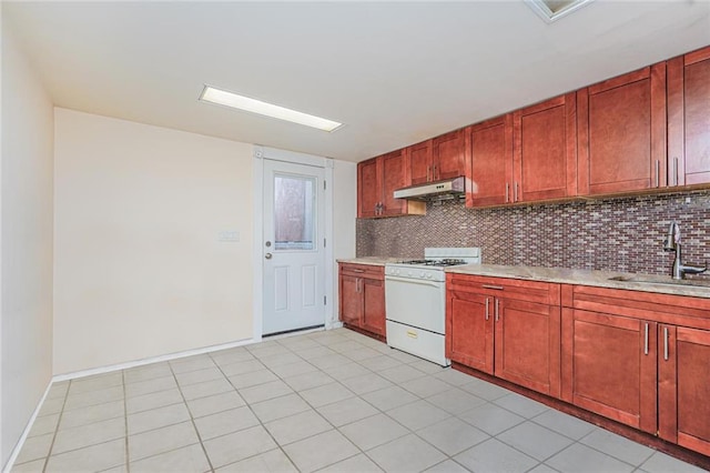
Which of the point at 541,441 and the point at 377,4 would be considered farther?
the point at 541,441

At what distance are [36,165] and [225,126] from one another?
1.44 m

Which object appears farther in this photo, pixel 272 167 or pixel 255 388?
pixel 272 167

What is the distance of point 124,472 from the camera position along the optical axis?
1.70m

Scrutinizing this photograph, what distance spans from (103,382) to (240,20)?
9.50 ft

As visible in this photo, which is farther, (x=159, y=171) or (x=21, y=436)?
(x=159, y=171)

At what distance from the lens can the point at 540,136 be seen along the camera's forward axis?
2715 mm

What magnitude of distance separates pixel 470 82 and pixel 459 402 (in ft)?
7.29

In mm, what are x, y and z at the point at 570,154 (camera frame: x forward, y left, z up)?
(2531, -1577, 596)

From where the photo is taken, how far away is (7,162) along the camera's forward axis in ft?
5.79

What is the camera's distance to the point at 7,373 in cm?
176

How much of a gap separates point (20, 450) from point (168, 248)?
181 centimetres

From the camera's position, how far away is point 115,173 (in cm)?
309

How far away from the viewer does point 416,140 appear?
377 cm

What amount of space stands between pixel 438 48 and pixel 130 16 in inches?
62.8

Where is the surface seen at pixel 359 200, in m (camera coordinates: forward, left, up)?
(4.79, -0.07, 0.50)

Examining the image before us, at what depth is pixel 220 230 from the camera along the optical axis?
367 cm

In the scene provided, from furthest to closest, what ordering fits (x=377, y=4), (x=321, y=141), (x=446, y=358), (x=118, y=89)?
1. (x=321, y=141)
2. (x=446, y=358)
3. (x=118, y=89)
4. (x=377, y=4)

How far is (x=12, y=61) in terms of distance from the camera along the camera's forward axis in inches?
71.7

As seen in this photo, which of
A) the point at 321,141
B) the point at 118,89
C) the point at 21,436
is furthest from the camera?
the point at 321,141

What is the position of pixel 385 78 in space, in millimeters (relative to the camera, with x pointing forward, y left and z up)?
(2336, -206, 1066)

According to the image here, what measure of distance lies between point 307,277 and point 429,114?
243 centimetres

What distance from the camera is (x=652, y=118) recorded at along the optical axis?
7.04ft
